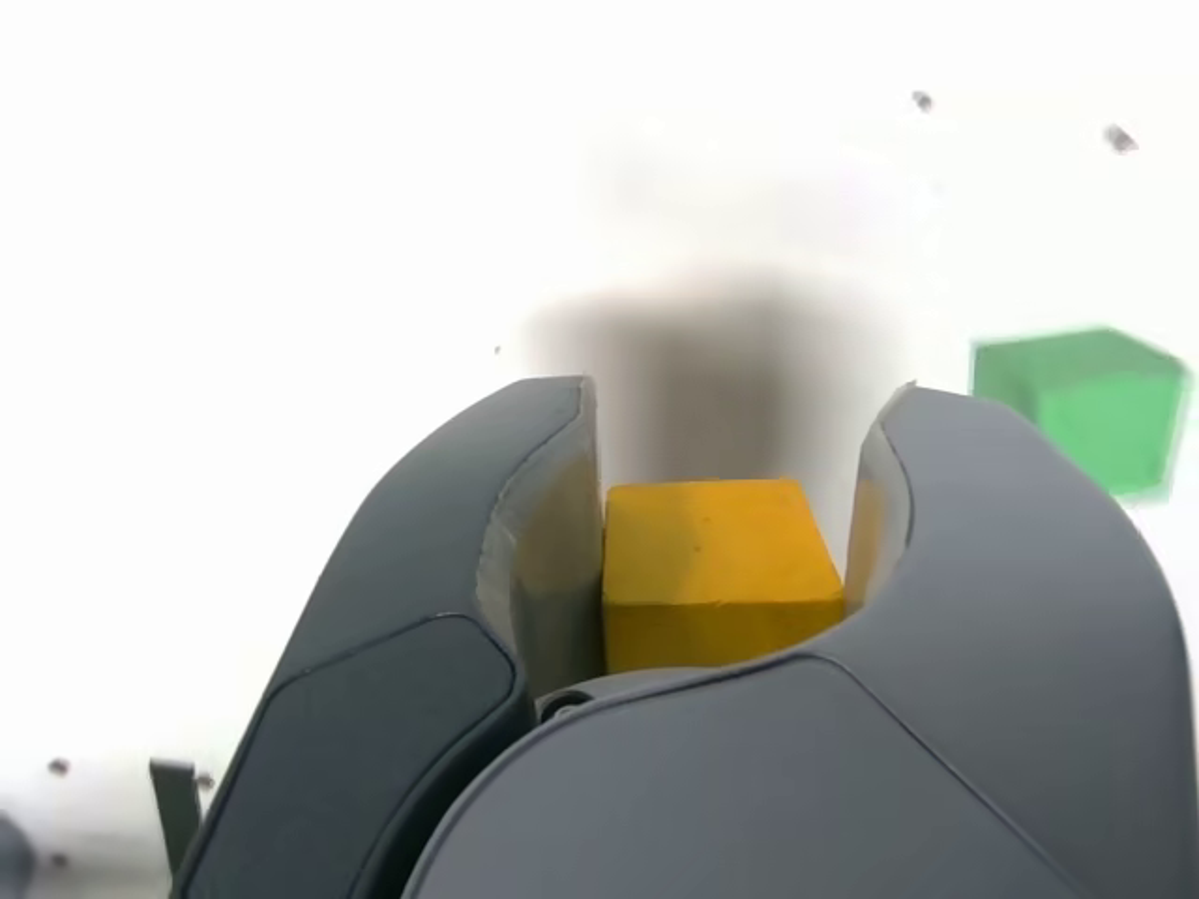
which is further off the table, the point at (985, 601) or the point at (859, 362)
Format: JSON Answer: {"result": "point at (985, 601)"}
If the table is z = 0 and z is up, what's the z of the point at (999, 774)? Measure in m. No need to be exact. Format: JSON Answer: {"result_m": 0.18}
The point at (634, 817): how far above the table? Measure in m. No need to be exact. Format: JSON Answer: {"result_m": 0.19}
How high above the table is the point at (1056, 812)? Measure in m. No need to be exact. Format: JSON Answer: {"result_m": 0.19}
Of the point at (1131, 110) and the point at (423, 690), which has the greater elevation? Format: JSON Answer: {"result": "point at (423, 690)"}
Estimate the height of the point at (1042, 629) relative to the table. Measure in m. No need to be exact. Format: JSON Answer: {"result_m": 0.17}
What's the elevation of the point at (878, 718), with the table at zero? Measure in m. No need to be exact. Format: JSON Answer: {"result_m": 0.18}
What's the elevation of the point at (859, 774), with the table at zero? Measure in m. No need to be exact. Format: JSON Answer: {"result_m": 0.18}
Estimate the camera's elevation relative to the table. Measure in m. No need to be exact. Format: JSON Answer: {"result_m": 0.22}
